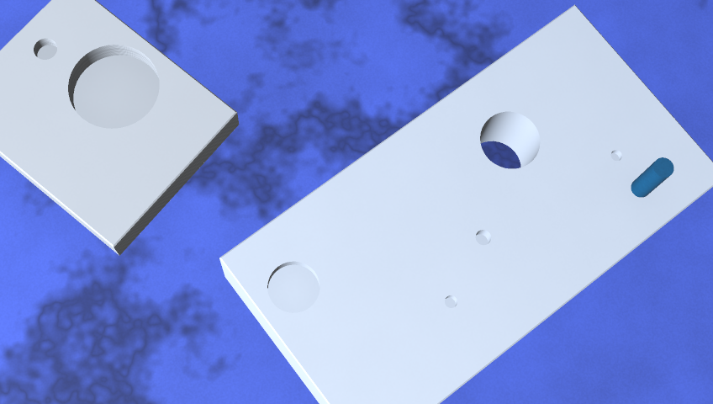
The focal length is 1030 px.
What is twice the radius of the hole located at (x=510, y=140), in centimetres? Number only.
2.2
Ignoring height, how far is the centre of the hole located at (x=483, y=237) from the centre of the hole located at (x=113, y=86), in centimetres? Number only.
15.0
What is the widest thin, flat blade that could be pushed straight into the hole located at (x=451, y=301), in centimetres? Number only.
0.4
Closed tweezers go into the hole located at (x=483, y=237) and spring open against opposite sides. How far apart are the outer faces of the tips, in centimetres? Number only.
0.6
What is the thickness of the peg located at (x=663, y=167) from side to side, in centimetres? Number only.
0.7
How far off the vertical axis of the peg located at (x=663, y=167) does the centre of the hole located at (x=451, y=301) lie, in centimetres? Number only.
8.2
